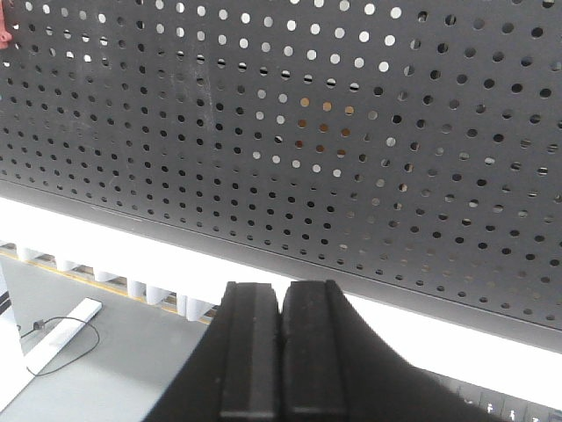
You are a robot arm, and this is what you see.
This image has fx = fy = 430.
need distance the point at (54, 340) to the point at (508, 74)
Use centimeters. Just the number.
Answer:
137.5
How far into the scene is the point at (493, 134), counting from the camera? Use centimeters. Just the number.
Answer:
28.6
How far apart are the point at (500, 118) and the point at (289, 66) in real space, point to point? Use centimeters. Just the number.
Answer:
14.2
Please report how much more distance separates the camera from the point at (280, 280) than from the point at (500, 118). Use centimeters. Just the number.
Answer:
10.6
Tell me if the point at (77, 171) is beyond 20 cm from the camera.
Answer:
yes
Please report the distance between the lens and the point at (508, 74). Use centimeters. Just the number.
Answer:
26.8
